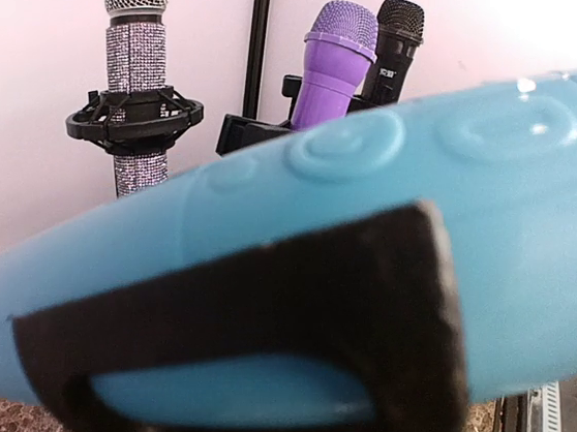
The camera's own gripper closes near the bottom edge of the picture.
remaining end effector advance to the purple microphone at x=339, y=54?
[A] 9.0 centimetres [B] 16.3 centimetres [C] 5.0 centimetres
[B] 16.3 centimetres

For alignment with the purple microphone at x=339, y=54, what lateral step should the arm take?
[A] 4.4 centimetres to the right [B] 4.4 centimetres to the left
[A] 4.4 centimetres to the right

